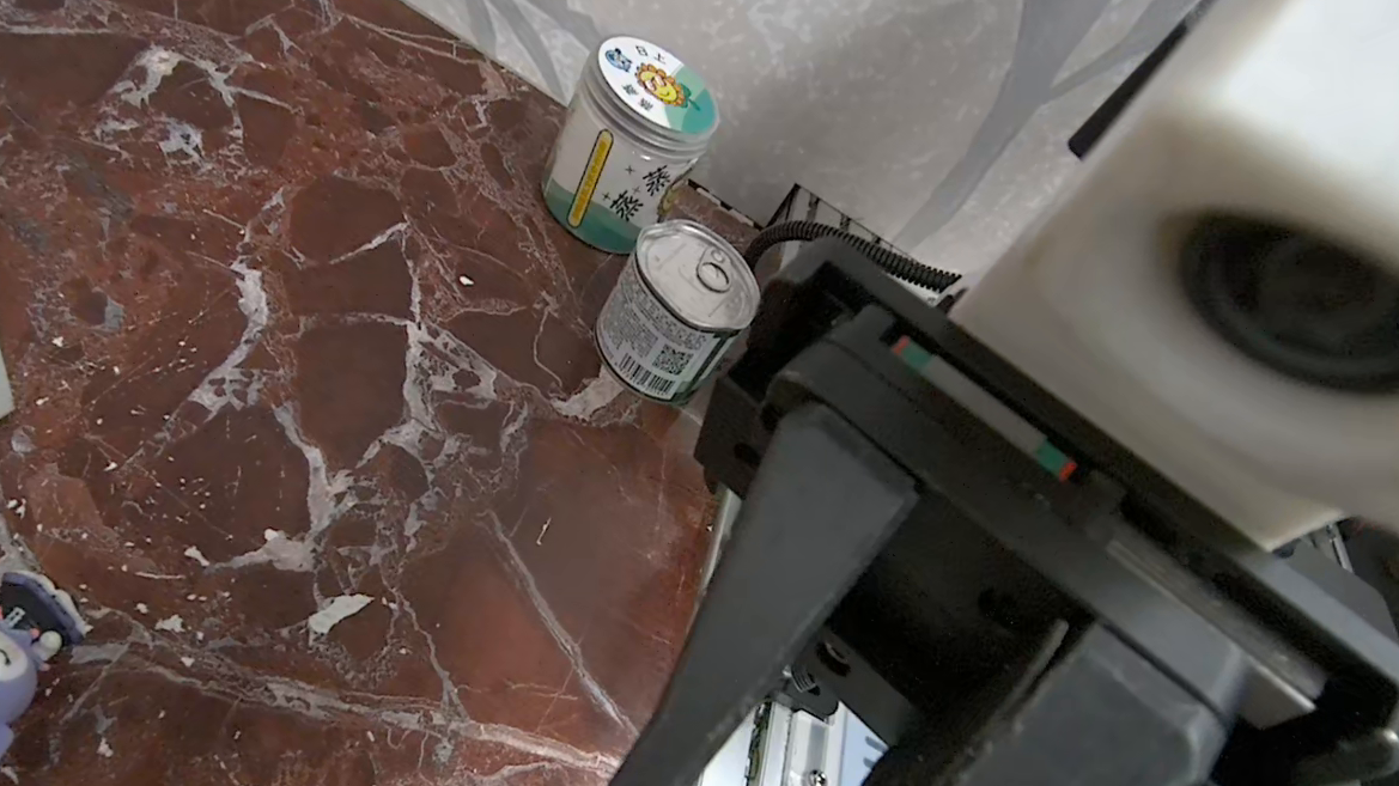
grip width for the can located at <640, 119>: 75mm.
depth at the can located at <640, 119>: 449mm.
